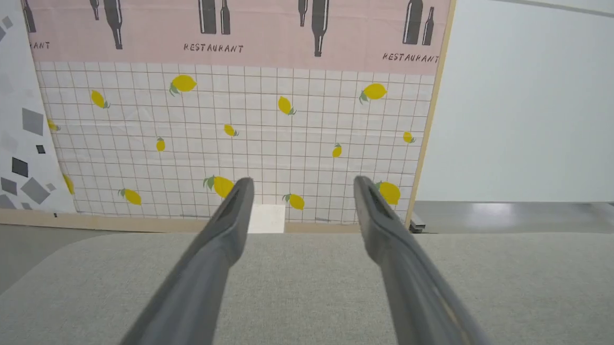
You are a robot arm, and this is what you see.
pixel <545, 189> distance from lens - 1194 mm
camera depth of pixel <179, 69> - 734 mm
distance from camera to pixel <301, 201> - 934 mm
measured depth of pixel <551, 251> - 422 mm
pixel <123, 209> camera distance - 904 mm
how much farther pixel <346, 146> is than pixel <202, 71> - 123 mm
